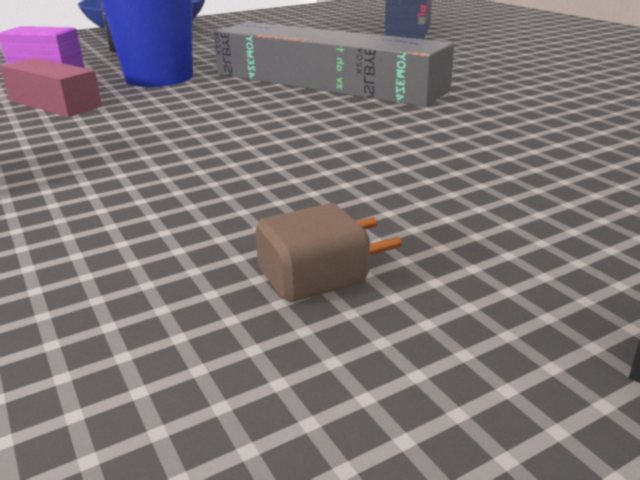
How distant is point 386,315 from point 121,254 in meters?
0.117

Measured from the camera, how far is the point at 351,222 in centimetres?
23.0

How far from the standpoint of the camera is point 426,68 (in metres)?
0.416

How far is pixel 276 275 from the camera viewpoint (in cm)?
22.6

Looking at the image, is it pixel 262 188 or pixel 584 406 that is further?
pixel 262 188

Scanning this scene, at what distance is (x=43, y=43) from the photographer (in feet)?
1.591

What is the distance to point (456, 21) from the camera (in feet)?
2.305

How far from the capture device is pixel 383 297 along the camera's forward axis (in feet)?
0.755

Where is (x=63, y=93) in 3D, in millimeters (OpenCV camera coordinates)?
(-173, -99, 420)

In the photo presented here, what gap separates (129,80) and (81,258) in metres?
0.275

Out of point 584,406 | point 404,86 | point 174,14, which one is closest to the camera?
point 584,406

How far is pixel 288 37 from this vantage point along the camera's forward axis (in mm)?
471

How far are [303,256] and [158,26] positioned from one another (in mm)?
320

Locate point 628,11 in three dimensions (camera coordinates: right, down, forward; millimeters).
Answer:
(1674, -1240, 3367)

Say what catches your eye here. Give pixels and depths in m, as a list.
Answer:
- plug (316,250): 0.218 m

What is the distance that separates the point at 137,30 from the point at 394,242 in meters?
0.321

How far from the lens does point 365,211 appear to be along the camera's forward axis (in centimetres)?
29.2

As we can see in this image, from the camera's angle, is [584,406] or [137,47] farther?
[137,47]
